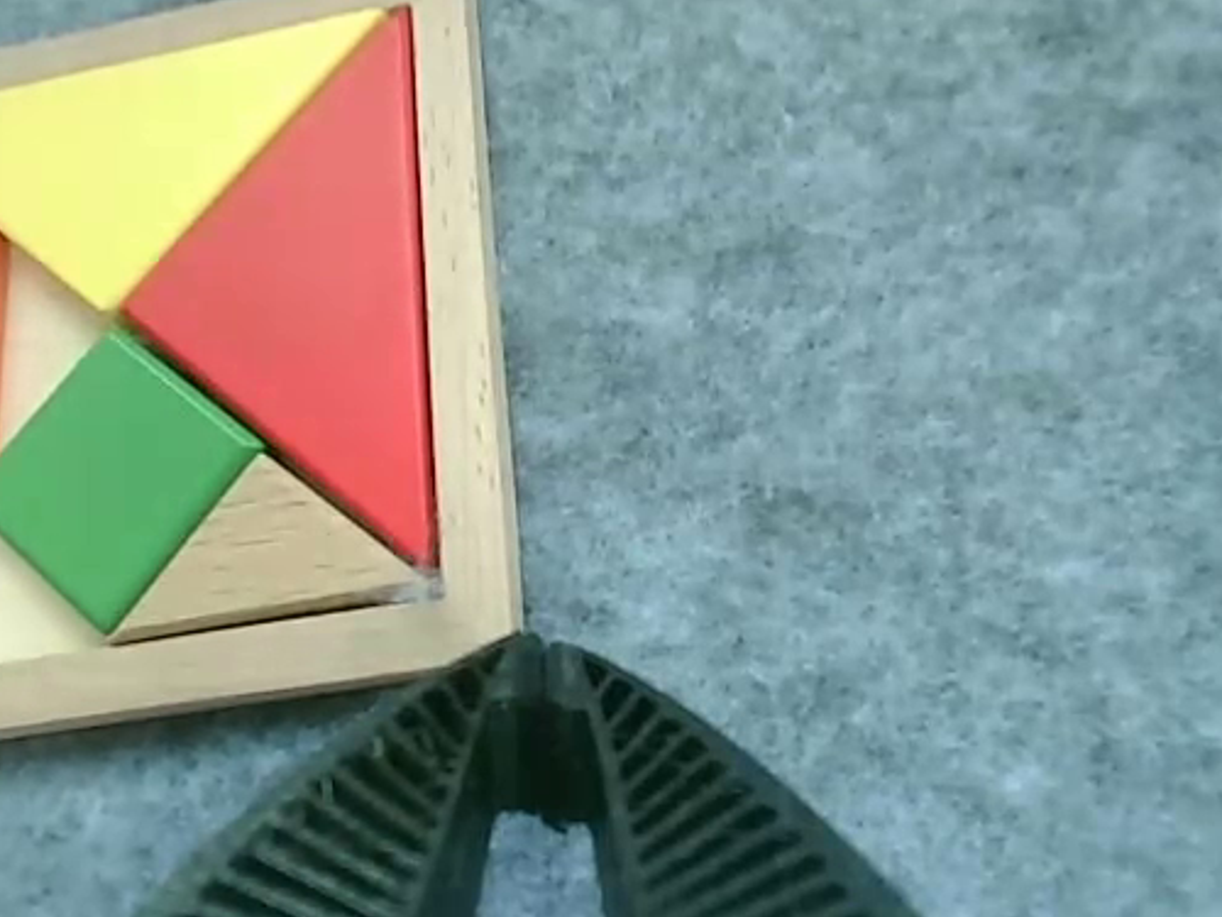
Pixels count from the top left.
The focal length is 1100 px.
Operator: How much is the width of the green square?
[A] 2.4 inches
[B] 1.3 inches
Robot: B
Operator: How far would I have to move to get from the green square @ column 113, row 470 to the red triangle @ column 309, row 311 in a straight line?
[A] 6.2 inches
[B] 1.4 inches
[C] 0.7 inches
[D] 3.0 inches
Robot: B
Operator: How far are the plain wood-coloured triangle @ column 260, row 558 and the yellow triangle @ column 128, row 143 from each other?
[A] 1.5 inches
[B] 3.0 inches
Robot: B
